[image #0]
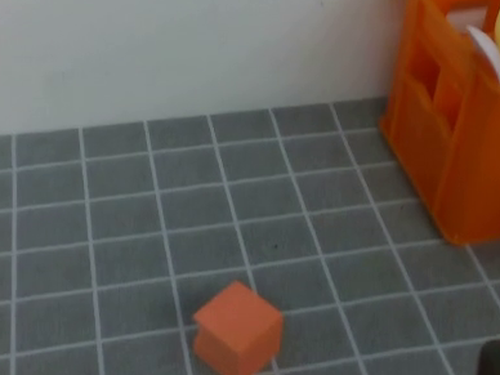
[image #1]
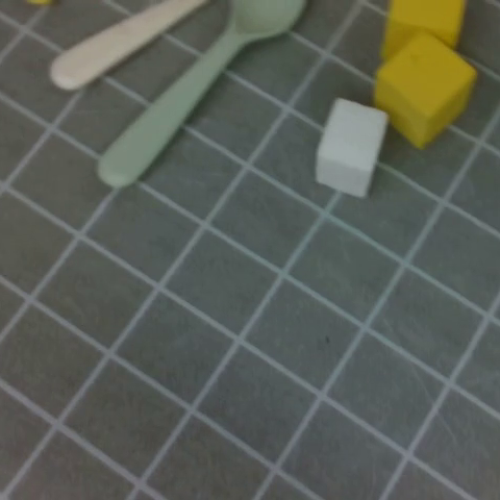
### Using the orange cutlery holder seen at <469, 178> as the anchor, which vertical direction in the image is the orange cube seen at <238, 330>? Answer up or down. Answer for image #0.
down

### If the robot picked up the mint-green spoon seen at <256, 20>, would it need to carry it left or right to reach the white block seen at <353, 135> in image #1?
right

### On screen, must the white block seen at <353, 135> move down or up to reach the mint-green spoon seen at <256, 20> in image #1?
up

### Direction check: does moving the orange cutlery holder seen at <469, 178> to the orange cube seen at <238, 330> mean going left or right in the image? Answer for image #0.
left

